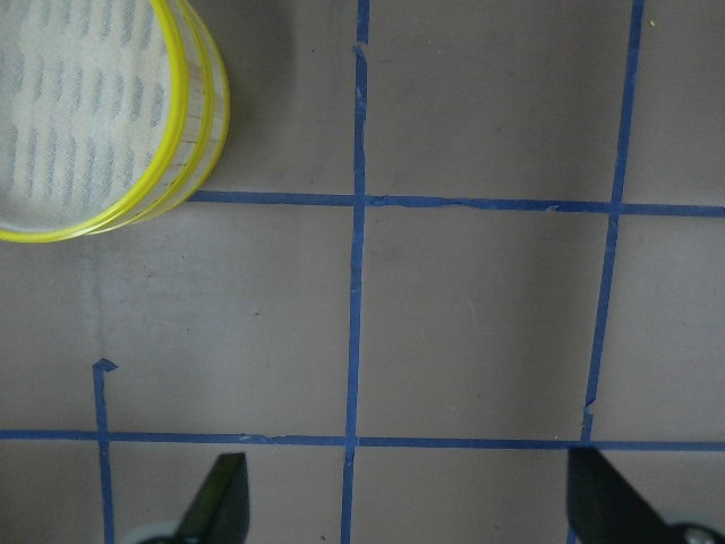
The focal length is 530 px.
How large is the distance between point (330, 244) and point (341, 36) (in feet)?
0.591

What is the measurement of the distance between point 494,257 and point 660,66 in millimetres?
220

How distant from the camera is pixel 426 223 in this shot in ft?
1.595

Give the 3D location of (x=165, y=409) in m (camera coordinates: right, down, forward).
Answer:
(-0.195, 0.135, 0.517)

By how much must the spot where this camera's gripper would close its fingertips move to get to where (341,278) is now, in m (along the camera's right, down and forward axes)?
(-0.034, -0.052, 0.334)

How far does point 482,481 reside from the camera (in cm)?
53.8

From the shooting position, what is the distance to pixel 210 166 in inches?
17.83

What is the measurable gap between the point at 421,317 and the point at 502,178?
149 mm

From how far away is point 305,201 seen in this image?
480 millimetres

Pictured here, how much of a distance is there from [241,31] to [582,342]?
42.4cm

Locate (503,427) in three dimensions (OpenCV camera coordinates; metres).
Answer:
(0.139, 0.156, 0.527)

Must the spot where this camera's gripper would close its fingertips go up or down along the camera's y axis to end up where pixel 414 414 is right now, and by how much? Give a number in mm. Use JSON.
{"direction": "down", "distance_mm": 83}

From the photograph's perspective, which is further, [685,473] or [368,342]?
[685,473]

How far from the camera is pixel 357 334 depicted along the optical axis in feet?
1.660

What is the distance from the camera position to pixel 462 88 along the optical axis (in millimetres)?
462

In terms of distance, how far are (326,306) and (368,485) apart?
0.193 metres

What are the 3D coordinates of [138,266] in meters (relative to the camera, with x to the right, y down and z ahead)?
(-0.210, -0.005, 0.489)

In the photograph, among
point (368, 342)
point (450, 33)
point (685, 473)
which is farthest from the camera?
point (685, 473)

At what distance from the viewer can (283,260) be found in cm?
49.0

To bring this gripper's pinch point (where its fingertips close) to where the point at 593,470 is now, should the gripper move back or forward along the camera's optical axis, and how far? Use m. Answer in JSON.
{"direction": "back", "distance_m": 0.029}

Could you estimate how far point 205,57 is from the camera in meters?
0.393

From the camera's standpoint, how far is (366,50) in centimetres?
45.5

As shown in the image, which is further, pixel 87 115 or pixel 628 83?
pixel 628 83

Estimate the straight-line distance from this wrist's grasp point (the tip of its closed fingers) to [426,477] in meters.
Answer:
0.409

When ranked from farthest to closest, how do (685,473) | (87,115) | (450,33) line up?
(685,473) > (450,33) > (87,115)

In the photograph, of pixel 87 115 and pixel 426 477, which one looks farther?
pixel 426 477

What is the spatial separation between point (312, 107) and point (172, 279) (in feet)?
0.668
